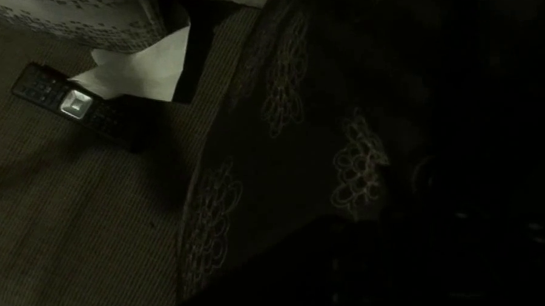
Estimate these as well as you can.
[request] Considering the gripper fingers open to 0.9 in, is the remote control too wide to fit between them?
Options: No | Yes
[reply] Yes
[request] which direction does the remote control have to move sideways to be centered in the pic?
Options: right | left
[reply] right
